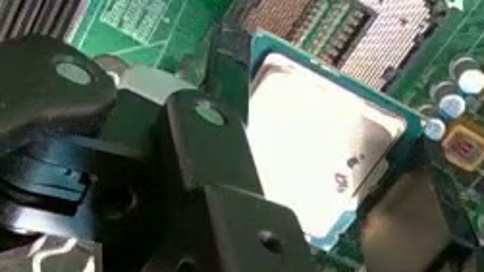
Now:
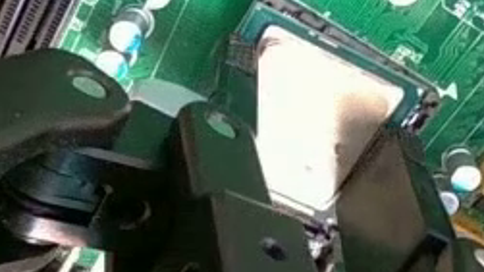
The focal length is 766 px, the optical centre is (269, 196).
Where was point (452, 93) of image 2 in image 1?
[458, 5]
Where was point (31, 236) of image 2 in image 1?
moved
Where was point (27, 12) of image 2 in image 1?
out of view
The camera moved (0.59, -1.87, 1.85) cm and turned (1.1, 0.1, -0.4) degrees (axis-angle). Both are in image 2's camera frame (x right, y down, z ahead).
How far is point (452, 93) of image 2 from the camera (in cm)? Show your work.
In image 1: (458, 5)
Lens distortion: small
Corrected for the turn = (458, 5) rotated by (-1.1, -0.1, 0.4) degrees = (457, 22)
Parallax in y = 22 - 93 = -71 px
Pixels from centre = 22 - 196 = -174 px
Depth = (focal length * move down - pixels from centre * move ahead) / parallax = (766 * (-1.87) - (-174) * 1.85) / (-71) = (-1432.42 - (-321.9)) / (-71) = -1110.52 / (-71) = 15.6 cm
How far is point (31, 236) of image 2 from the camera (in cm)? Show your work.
In image 1: it moved, so can't triangulate
Estimated depth ~ 10.7 cm
